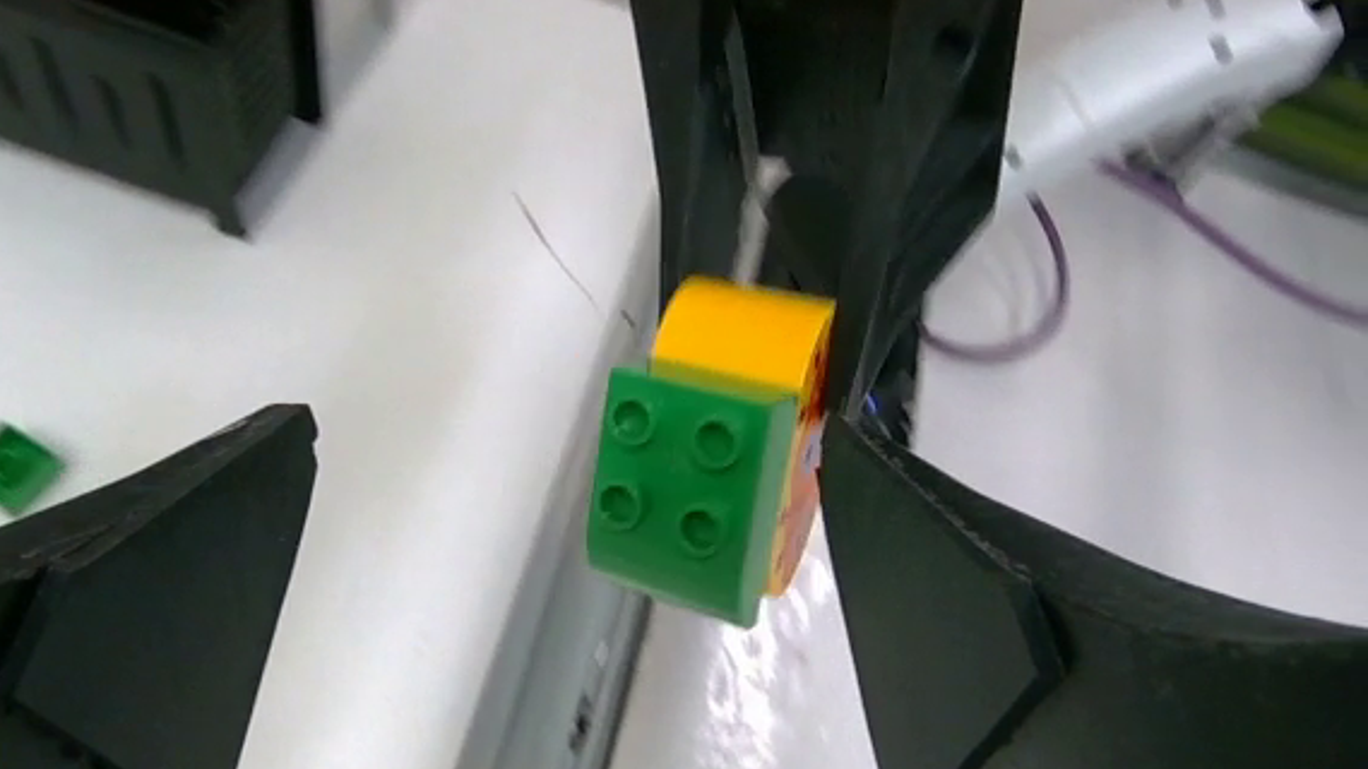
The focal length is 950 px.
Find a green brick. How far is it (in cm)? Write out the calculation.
Location: (691, 450)
Endpoints: (665, 598), (706, 384)
Span in pixels = √((706 − 665)² + (598 − 384)²) = 218 px
True span ≈ 4.2 cm
Depth = focal length × true span / span in pixels = 950 × 4.2 / 218 = 18.3 cm
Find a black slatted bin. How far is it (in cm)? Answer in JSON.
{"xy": [78, 20], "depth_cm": 44.3}
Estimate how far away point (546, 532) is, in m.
0.49
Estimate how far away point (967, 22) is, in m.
0.18
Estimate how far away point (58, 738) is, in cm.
8.2
